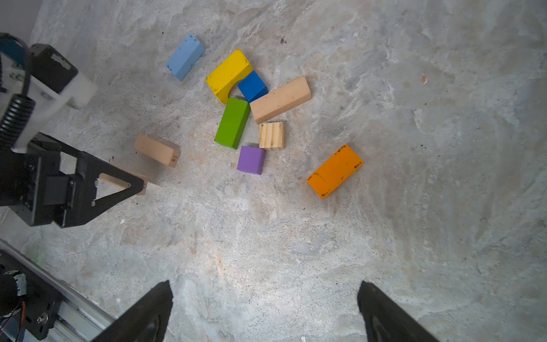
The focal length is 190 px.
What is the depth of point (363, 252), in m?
0.212
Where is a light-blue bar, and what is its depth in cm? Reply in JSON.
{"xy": [185, 56], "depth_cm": 28.8}
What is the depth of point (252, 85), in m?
0.253
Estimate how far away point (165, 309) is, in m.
0.088
